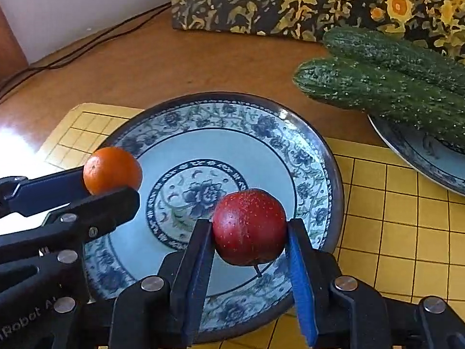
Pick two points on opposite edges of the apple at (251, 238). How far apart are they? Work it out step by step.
True size ≈ 3.1 cm
Opposite edges: (241, 191), (258, 264)
Size in the image = √((258 − 241)² + (264 − 191)²) = 75 px
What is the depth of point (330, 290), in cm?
7.5
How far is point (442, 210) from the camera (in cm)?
16.1
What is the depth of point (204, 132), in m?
0.217
